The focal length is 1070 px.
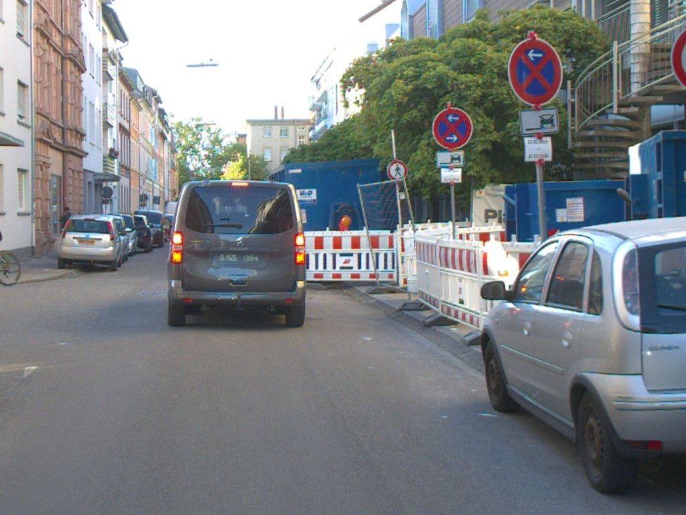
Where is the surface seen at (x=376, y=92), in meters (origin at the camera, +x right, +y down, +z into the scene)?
(0.70, -3.32, 22.68)

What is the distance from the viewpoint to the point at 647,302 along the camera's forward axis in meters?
6.06

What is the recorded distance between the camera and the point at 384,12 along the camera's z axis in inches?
2965

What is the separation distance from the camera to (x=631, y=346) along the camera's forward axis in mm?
5907

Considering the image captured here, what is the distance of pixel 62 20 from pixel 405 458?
1599 inches

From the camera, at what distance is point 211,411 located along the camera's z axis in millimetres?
8225

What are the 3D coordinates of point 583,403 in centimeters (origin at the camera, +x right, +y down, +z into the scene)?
(143, 83, 665)

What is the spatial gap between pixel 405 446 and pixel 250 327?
24.7 ft

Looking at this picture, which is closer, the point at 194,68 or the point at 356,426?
the point at 356,426

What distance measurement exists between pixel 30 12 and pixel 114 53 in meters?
33.2

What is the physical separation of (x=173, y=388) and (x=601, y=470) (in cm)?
418

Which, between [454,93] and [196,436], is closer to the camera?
[196,436]

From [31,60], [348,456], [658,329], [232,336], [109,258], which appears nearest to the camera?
[658,329]

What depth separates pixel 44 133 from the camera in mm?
37774

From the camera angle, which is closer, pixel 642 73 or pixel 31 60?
pixel 642 73

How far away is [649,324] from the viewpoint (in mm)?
5890

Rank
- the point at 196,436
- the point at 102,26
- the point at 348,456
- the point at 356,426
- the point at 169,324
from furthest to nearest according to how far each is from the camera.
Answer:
the point at 102,26 > the point at 169,324 > the point at 356,426 > the point at 196,436 > the point at 348,456

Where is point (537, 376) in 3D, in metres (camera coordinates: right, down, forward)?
(1.31, 0.77, 7.51)

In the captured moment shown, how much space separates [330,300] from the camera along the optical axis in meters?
20.1

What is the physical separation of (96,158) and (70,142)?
12.1m

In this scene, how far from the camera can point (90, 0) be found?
183ft

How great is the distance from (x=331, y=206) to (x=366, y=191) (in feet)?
2.80

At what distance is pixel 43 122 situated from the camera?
38.7m
